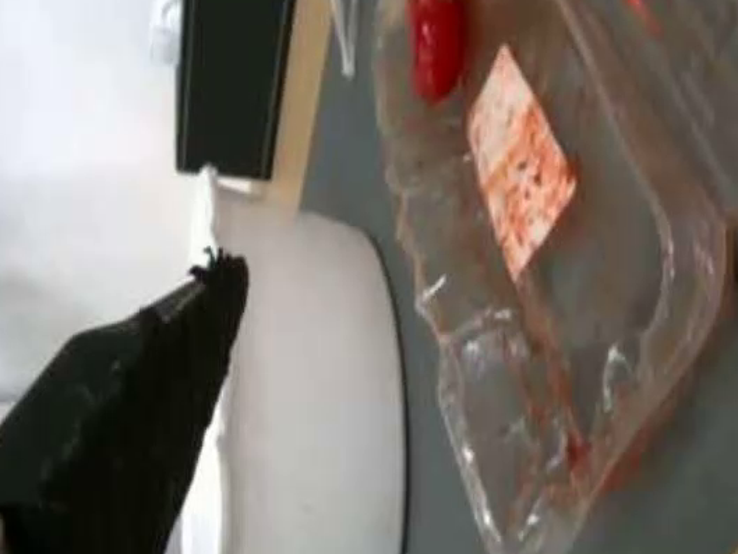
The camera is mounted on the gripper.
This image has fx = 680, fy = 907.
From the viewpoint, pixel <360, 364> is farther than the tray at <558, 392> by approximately 0.113 m.
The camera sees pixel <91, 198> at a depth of 0.861 m.
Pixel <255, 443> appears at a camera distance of 0.282 m.
